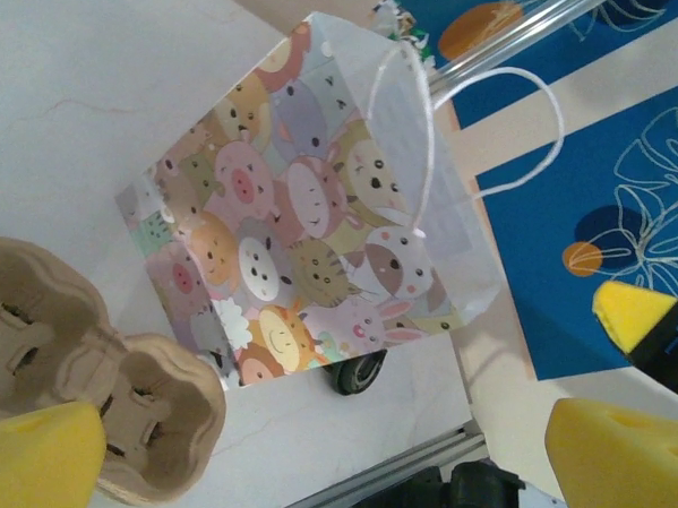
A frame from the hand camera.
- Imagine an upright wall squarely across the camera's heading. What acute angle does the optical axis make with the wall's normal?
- about 33°
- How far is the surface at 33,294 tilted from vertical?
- about 20°
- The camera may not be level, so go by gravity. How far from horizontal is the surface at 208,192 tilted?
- about 90°
